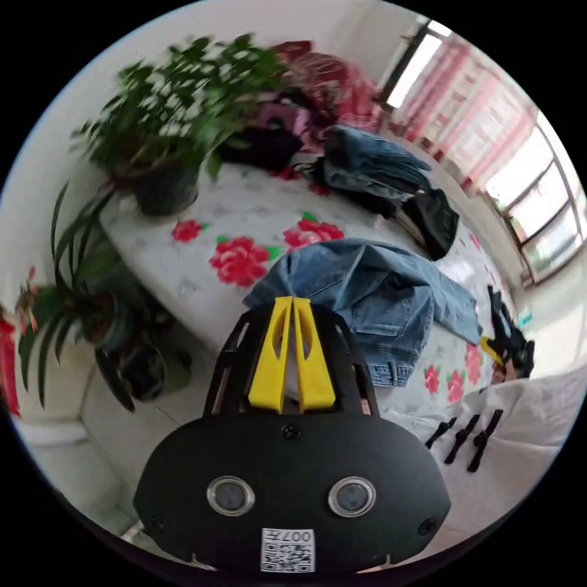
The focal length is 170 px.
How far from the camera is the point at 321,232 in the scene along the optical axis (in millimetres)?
458

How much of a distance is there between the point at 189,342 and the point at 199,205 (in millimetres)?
945

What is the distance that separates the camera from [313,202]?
19.89 inches

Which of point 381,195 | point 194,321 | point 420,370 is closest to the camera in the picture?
point 194,321

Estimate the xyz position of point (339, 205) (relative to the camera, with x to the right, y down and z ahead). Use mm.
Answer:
(149, -321, 532)

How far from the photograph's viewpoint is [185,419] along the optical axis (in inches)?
32.82

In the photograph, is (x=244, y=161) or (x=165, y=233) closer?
(x=165, y=233)

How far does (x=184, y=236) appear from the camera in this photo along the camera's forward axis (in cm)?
35.2

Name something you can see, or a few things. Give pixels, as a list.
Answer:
- potted plant (177, 110)

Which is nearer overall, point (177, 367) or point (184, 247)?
point (184, 247)

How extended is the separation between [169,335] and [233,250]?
99.8cm

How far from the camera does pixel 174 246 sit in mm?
337

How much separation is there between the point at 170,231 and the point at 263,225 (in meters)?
0.247

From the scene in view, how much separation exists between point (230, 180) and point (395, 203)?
577mm

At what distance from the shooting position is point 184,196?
319mm

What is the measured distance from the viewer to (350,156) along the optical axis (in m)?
0.374

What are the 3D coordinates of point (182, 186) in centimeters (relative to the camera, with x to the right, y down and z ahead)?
(-25.7, -25.5, 29.0)

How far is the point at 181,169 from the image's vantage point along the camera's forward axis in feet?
0.815
